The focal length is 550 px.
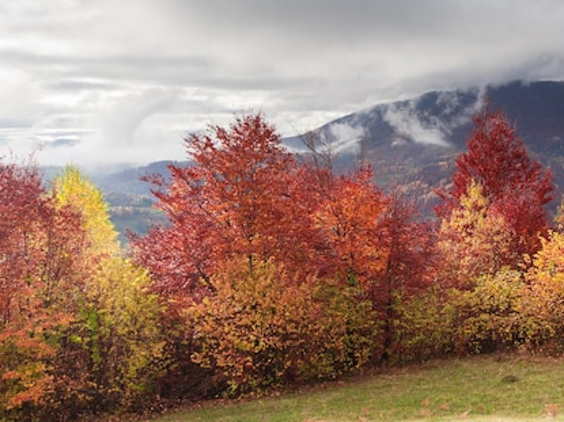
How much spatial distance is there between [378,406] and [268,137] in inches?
748

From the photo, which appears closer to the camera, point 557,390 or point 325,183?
point 557,390

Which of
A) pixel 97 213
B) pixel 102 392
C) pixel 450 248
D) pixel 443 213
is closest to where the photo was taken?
pixel 102 392

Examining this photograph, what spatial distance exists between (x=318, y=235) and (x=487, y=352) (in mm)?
15108

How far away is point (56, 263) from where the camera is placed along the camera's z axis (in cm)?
3790

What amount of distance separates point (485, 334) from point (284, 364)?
15206 millimetres

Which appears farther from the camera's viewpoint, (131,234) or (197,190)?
(131,234)

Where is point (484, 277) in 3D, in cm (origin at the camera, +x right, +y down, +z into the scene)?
(1469, 483, 3918)

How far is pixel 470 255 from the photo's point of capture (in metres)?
42.4

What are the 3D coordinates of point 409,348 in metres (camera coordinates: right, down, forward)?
(9.39, 10.09, 40.01)

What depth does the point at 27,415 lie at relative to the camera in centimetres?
3379

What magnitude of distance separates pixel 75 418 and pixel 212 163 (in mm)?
17807

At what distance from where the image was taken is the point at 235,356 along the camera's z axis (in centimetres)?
3487

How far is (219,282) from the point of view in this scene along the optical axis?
114 ft

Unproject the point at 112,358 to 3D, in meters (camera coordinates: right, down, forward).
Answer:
(-10.56, 9.25, 35.29)

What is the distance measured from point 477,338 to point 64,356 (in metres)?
28.3

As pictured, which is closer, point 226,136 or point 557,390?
point 557,390

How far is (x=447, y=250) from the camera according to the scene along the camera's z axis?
139ft

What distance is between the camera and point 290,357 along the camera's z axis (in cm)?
3631

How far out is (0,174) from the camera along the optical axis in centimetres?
3575

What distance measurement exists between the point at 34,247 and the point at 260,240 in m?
14.7

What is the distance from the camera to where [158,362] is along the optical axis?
3676 cm

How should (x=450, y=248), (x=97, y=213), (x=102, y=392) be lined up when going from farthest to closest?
(x=97, y=213)
(x=450, y=248)
(x=102, y=392)
